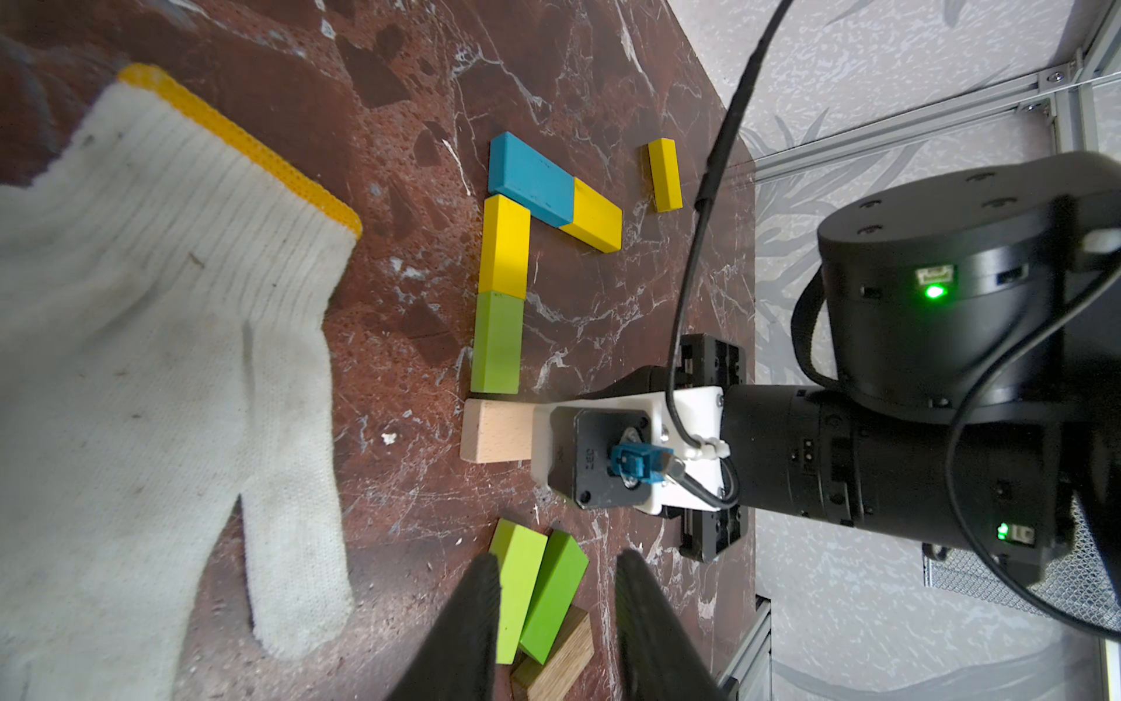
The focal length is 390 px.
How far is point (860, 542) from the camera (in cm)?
61.1
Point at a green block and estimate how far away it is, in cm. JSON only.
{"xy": [566, 561], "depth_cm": 24.2}
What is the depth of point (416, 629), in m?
0.181
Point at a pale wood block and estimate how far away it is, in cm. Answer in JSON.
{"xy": [496, 422], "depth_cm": 20.2}
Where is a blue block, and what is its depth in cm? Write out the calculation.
Position in the image: (527, 176)
Edge pixels: (490, 155), (573, 213)
Span in pixels = sqrt((573 - 490)^2 + (213 - 155)^2) = 101 px
Real span: about 6.3 cm
Distance = focal length * real span / span in pixels = 390 * 6.3 / 101 = 24.3 cm
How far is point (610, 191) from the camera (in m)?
0.321
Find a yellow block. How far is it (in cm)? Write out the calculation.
Position in the image: (597, 217)
Edge pixels: (582, 240), (605, 198)
Span in pixels = sqrt((605 - 582)^2 + (240 - 198)^2) = 48 px
Real span: about 3.6 cm
Distance = focal length * real span / span in pixels = 390 * 3.6 / 48 = 29.2 cm
